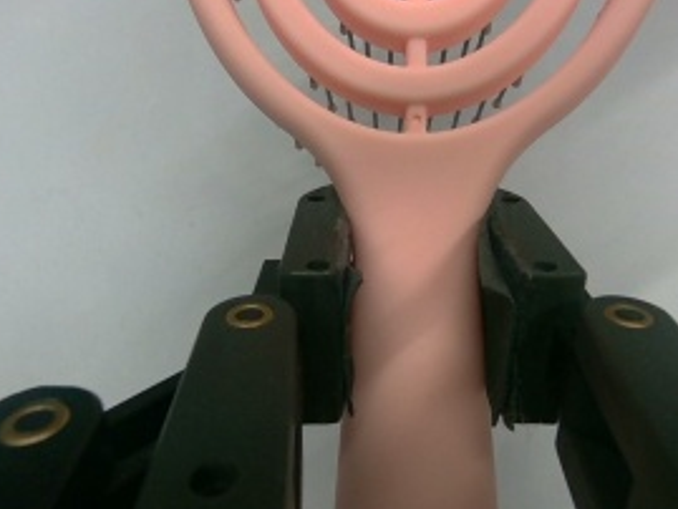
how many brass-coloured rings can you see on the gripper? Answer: there are three brass-coloured rings.
What's the length of the vector from the pink hairbrush at pixel 419,180 to the point at pixel 28,142? Answer: 5.4 inches.
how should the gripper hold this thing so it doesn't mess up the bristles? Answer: grip it by the smooth handle and keep the jaws away from the bristles.
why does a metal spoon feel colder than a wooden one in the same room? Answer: metal conducts heat away from your hand faster than wood does.
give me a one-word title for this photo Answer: hairbrush
